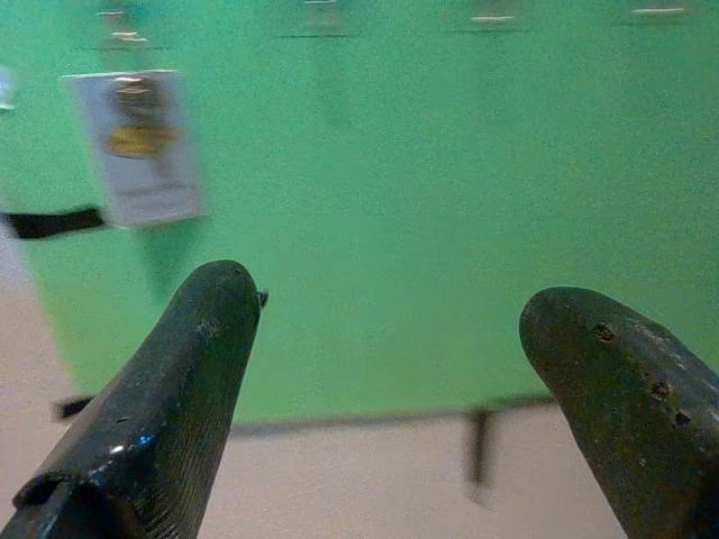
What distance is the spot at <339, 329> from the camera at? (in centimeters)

From the viewpoint of this photo, the spot at <339, 329> is 36.5 cm away.

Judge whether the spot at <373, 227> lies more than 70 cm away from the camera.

no

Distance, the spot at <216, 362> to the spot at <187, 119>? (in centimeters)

The spot at <187, 119> lies at a distance from the spot at <216, 362> of about 24.4 cm.

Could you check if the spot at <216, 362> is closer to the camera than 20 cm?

yes

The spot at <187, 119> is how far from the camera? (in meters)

In this image, the depth of the spot at <187, 119> is roughly 0.278 m.

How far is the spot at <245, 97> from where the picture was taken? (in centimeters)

Seen from the camera, the spot at <245, 97> lies at a depth of 27.4 cm.

